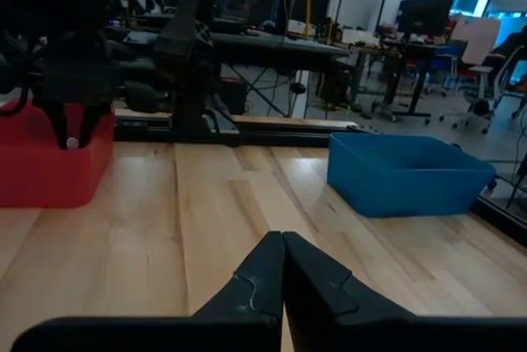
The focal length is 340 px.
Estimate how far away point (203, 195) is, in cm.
40.6
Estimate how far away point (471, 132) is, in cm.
391.3
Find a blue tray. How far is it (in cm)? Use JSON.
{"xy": [400, 176], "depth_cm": 38.6}
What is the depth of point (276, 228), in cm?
36.1
